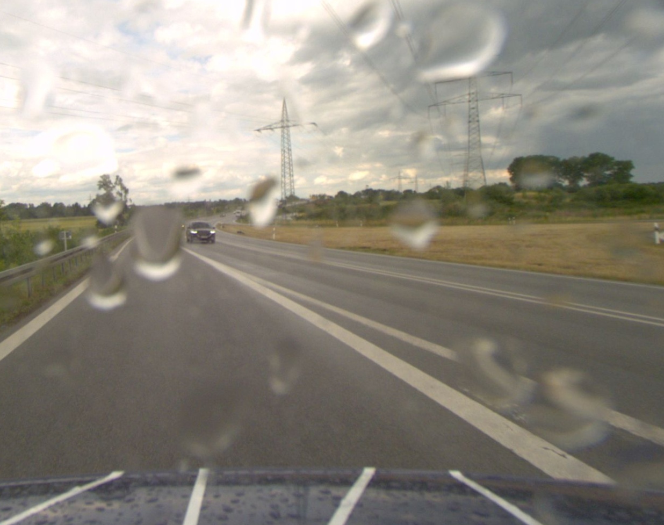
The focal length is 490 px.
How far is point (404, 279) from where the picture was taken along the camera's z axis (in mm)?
13824

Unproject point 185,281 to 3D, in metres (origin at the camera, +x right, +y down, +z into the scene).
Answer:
(-4.02, 0.56, 12.72)

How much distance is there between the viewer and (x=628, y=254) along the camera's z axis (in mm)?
23448

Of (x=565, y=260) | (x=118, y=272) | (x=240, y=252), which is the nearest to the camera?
(x=118, y=272)

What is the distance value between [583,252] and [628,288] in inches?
488

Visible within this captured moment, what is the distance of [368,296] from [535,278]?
20.5ft

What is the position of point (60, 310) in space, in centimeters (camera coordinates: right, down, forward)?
(-518, 98, 850)

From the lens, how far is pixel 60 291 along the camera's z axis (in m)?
10.9

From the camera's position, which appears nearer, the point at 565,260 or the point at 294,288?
the point at 294,288

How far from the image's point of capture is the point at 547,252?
80.7 ft

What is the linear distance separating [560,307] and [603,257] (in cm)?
1381

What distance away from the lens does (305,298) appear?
10.00 m

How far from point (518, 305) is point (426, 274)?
5.18 metres

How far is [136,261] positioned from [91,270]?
338 cm

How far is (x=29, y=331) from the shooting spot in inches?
271

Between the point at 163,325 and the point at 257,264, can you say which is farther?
the point at 257,264

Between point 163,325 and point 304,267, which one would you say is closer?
point 163,325

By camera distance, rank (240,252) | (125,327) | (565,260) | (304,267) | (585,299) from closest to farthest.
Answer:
(125,327), (585,299), (304,267), (565,260), (240,252)

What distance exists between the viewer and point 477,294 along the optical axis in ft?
37.6

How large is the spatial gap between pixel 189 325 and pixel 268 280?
5.60 metres

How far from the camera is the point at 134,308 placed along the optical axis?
881 centimetres

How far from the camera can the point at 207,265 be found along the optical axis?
1700cm

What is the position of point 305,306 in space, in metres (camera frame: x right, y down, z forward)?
(-0.57, 0.79, 9.03)
